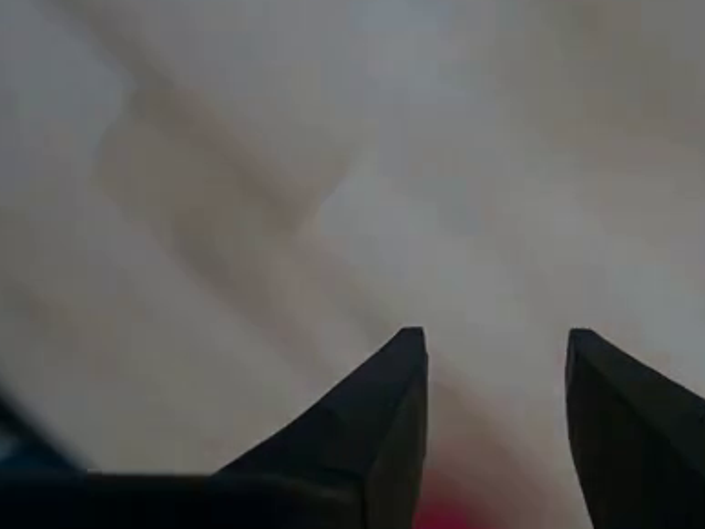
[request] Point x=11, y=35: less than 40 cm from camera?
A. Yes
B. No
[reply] A.
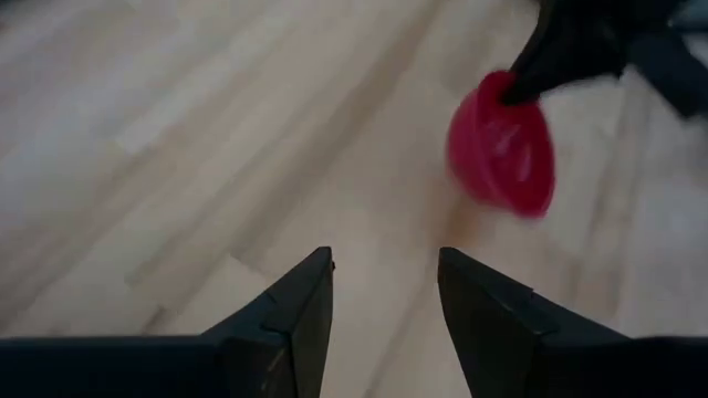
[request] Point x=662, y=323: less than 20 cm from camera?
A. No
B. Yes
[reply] A.
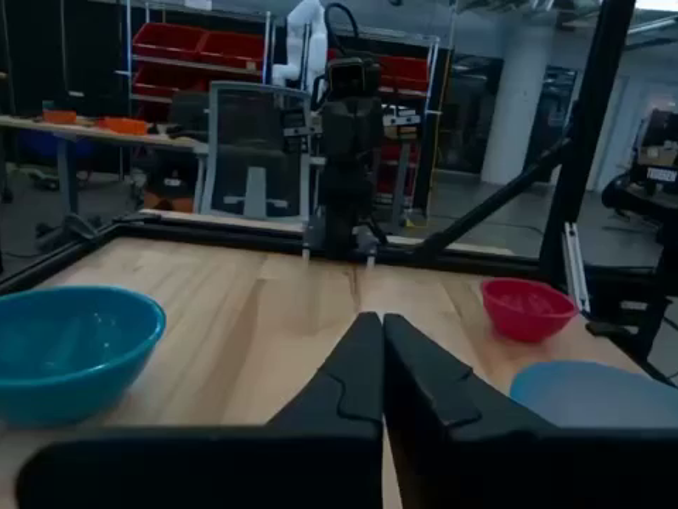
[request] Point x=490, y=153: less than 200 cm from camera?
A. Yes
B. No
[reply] B.
